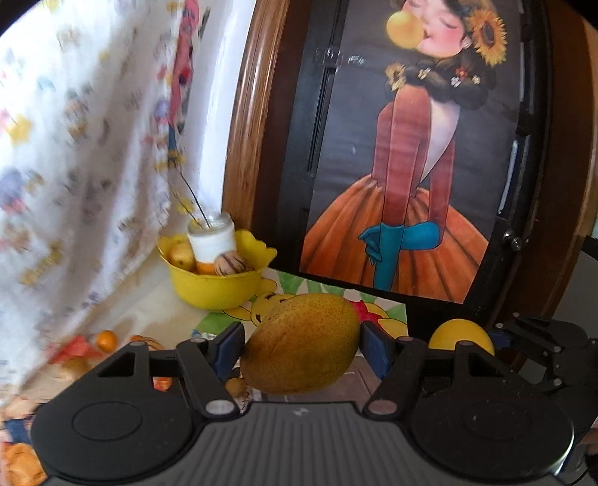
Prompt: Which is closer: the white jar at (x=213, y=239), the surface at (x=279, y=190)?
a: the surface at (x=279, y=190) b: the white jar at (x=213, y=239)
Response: b

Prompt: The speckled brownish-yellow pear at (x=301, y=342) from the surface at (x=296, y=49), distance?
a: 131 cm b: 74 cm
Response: b

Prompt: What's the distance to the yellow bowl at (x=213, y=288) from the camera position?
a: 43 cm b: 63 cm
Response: a

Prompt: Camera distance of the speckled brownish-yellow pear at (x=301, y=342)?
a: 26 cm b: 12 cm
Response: b

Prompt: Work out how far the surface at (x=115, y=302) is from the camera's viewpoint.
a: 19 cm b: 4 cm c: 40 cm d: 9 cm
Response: c

